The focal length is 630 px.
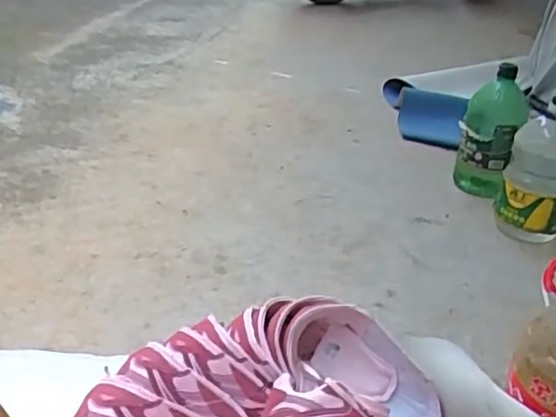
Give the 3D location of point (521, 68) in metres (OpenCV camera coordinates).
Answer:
(0.890, -0.511, 2.264)

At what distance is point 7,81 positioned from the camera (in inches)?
85.24

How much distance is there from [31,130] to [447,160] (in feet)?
4.14

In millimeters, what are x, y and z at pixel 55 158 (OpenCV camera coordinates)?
(-597, -134, 1709)

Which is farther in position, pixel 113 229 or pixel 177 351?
pixel 113 229

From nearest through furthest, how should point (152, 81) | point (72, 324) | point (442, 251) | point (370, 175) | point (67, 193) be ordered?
point (72, 324) < point (442, 251) < point (67, 193) < point (370, 175) < point (152, 81)

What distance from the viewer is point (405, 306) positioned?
4.060ft

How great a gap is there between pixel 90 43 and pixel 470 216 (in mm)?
1772

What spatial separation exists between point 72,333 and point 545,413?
78.4 cm

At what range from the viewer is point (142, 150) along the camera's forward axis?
70.35 inches

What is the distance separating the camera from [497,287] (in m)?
1.29

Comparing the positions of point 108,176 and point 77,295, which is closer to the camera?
point 77,295

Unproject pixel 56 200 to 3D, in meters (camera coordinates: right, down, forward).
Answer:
(-0.531, -0.019, 1.531)

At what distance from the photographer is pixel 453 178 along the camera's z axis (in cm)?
174.9

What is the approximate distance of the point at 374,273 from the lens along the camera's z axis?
1.33 m

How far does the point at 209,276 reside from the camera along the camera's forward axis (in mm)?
1313

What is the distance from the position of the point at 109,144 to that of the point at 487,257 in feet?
3.56

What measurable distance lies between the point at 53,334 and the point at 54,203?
18.63 inches

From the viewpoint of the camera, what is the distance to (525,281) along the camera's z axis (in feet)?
4.36

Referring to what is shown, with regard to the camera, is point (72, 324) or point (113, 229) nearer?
point (72, 324)

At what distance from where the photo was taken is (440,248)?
4.663 ft

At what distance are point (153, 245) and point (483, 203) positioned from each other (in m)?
0.88

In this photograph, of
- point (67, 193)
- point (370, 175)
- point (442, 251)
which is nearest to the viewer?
point (442, 251)
